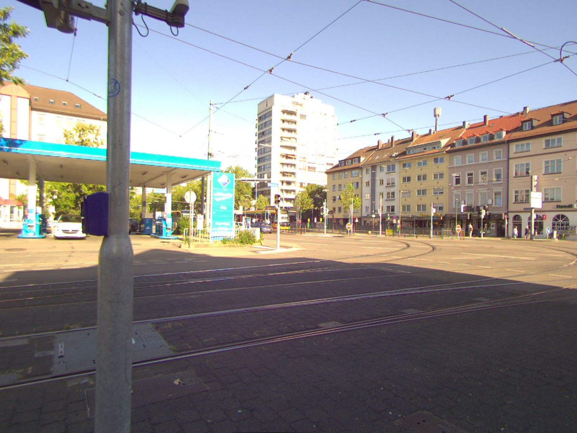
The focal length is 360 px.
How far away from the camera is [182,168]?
24.5 metres

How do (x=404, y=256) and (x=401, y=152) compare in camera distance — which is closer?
(x=404, y=256)

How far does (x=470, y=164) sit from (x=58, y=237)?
2406 inches

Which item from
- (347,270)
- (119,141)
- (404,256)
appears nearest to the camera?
(119,141)

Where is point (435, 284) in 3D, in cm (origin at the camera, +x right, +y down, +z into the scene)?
(321, 144, 793)

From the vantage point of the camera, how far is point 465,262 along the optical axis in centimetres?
1229

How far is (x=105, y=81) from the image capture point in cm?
161

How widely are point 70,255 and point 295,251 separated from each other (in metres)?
9.22

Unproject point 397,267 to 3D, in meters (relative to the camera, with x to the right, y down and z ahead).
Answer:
(3.17, 1.46, 10.58)

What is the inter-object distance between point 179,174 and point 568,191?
51.6 m

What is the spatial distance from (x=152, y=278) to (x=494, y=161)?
62529 mm

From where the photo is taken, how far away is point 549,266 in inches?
465

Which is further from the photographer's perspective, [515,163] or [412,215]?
[412,215]

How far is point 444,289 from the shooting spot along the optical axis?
7385 millimetres

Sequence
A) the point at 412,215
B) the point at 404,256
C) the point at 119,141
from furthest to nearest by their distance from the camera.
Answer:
1. the point at 412,215
2. the point at 404,256
3. the point at 119,141

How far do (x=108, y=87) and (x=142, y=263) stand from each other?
1038cm

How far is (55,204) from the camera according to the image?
141 feet

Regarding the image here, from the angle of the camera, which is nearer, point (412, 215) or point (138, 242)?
point (138, 242)

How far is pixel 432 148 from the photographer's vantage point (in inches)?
2636

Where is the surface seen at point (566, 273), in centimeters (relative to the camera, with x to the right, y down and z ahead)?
(763, 152, 1015)

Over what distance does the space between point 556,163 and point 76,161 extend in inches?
2318

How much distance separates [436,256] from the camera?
46.2 ft

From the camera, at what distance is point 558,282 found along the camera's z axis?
8.68 meters
